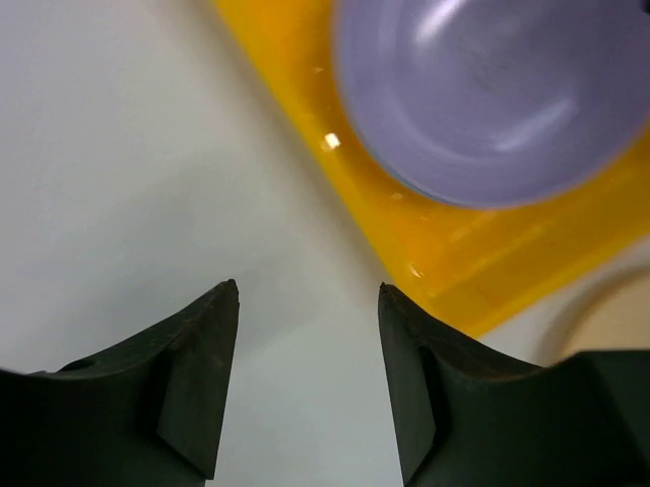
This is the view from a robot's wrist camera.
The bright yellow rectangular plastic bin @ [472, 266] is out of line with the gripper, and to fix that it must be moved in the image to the left.
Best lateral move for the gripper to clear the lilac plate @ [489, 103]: left.
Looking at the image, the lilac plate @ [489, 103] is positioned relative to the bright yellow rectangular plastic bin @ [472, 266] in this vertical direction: up.
